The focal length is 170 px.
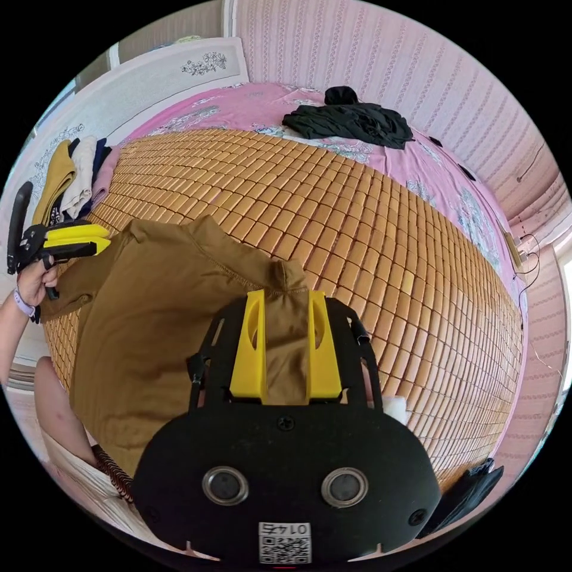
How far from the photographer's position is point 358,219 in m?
0.22

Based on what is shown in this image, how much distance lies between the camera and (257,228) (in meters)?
0.21

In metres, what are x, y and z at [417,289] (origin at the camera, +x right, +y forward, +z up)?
(0.187, 0.195, 0.002)

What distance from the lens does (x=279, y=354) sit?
0.537ft

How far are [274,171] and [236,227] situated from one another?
0.14 metres

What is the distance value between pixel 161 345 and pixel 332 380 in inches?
7.67

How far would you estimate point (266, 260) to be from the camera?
193 millimetres

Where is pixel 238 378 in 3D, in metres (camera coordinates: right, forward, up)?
(-0.020, 0.061, -0.036)

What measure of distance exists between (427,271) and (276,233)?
0.779 feet

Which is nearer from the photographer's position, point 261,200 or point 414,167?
point 261,200

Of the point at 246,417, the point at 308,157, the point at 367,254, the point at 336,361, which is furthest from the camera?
the point at 308,157

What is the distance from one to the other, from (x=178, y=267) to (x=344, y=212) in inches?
9.57

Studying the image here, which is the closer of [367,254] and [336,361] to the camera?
[336,361]

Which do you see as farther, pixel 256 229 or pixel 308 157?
pixel 308 157

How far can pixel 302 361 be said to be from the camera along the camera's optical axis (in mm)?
166

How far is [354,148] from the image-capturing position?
29.2 cm

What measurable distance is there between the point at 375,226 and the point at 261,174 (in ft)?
0.67

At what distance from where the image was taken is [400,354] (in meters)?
0.17

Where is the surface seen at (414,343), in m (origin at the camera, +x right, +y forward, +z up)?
(0.167, 0.174, -0.069)

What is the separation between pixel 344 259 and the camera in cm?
20.2

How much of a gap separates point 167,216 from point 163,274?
102mm

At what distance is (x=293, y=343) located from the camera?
16.7 centimetres

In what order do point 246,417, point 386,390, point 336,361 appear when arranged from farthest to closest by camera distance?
point 386,390
point 336,361
point 246,417
